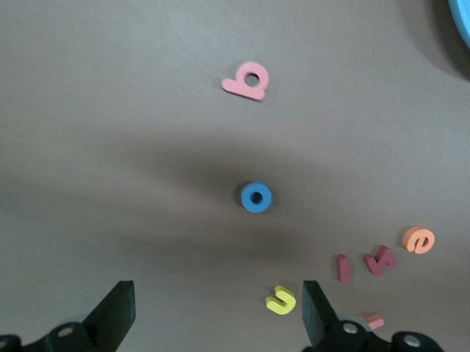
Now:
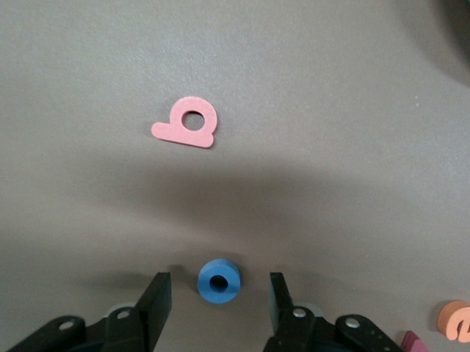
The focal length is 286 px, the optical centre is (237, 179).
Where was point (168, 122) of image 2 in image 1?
[234, 79]
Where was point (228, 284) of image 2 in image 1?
[263, 200]
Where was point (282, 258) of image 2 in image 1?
[300, 185]
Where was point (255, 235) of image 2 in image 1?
[284, 166]
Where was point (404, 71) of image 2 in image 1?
[401, 56]
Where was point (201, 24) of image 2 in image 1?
[263, 9]
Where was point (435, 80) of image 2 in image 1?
[422, 65]
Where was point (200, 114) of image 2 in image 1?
[257, 76]
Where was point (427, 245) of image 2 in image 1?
[402, 184]
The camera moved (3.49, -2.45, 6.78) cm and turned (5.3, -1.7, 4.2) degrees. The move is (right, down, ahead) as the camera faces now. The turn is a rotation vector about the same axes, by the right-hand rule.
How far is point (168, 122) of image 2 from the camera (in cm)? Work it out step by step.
Match in image 1: (234, 79)
Lens distortion: small
Without the rotation = (234, 79) rotated by (-5.3, 1.7, -4.2) degrees = (236, 108)
Parallax in x = 236 - 168 = 68 px
Pixels from centre = 236 - 237 = -1 px
Depth = (focal length * move right - pixels from centre * move ahead) / parallax = (286 * 3.49 - (-1) * 6.78) / 68 = (998.14 - (-6.78)) / 68 = 1004.92 / 68 = 14.8 cm
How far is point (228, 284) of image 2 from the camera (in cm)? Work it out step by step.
Match in image 1: (263, 200)
Lens distortion: small
Without the rotation = (263, 200) rotated by (-5.3, 1.7, -4.2) degrees = (274, 225)
Parallax in y = 225 - 284 = -59 px
Pixels from centre = 225 - 179 = 46 px
Depth = (focal length * move down - pixels from centre * move ahead) / parallax = (286 * (-2.45) - 46 * 6.78) / (-59) = (-700.7 - 311.88) / (-59) = -1012.58 / (-59) = 17.2 cm
